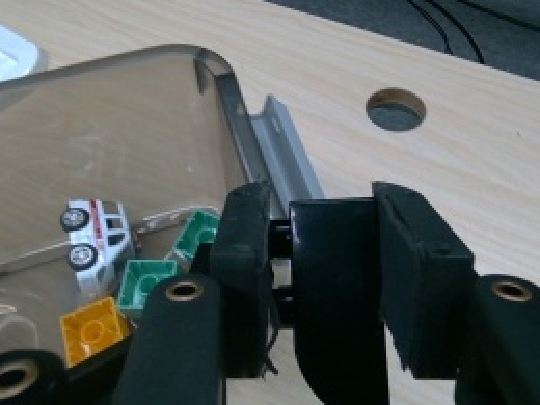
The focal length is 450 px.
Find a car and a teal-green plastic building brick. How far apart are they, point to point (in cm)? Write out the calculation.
Car: pixel (94, 223), depth ≈ 28.2 cm
Teal-green plastic building brick: pixel (146, 273), depth ≈ 28.0 cm
Offset in the image plane ≈ 4.5 cm
Depth offset = 28.2 - 28.0 = 0.2 cm
Total distance = √(offset in the image plane² + depth offset²) = √(4.5² + 0.2²) = 4.5 cm
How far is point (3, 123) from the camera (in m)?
0.25
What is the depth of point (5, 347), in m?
0.28
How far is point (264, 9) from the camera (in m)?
0.47
